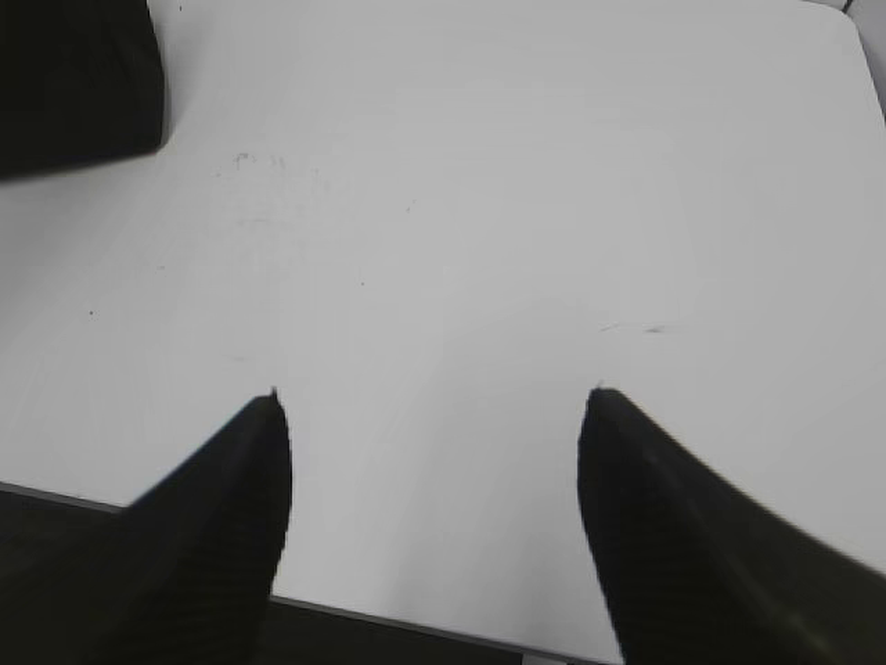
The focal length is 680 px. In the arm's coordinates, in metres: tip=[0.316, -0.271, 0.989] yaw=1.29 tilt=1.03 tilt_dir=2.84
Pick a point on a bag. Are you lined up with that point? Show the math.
Bag: at (76, 83)
Where the gripper would land if lowered vertically: (412, 650)
Error right in the picture ≈ -0.203 m
Error up in the picture ≈ 0.295 m
Picture right, in the arm's axes = (cos(yaw), sin(yaw)) = (cos(1.29), sin(1.29)) = (0.277, 0.961)
Picture up, in the arm's axes = (-sin(yaw), cos(yaw)) = (-0.961, 0.277)
Move = error right · picture right + error up · picture up = -0.203 · (0.277, 0.961) + 0.295 · (-0.961, 0.277) = (-0.340, -0.113) m
New position = tip + move = (0.316, -0.271) + (-0.340, -0.113) = (-0.024, -0.384) m
Length of the move = √((-0.340)² + (-0.113)²) = 0.358 m
Lined up (within 0.02 m)? 0.358 ≥ 0.02, so no
